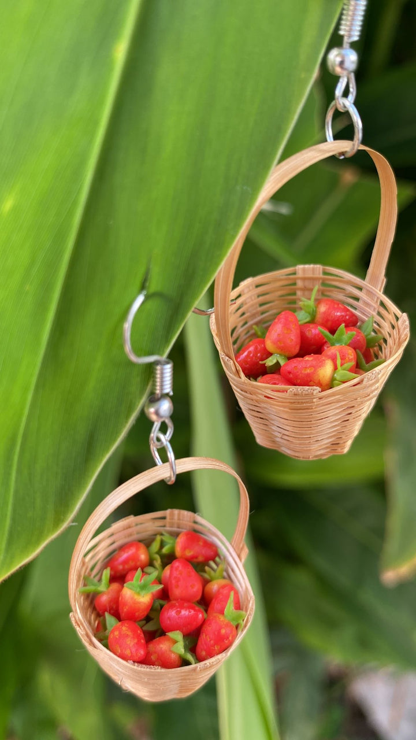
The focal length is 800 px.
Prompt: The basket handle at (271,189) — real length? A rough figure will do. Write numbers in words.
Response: three centimetres

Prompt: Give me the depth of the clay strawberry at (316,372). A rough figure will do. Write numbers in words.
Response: ten centimetres

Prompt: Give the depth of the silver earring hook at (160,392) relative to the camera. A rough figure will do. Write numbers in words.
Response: nine centimetres

